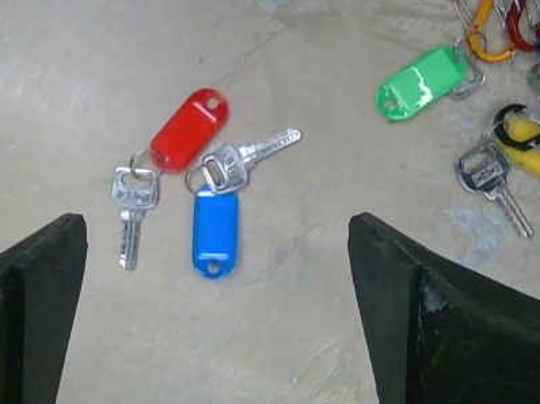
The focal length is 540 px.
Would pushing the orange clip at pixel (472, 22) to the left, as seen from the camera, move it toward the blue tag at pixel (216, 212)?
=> yes
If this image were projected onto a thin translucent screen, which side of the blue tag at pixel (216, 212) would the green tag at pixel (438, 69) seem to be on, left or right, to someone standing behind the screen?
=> left
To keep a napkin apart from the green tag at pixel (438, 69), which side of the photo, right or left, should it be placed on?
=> left
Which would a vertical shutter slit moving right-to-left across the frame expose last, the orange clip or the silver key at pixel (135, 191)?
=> the silver key
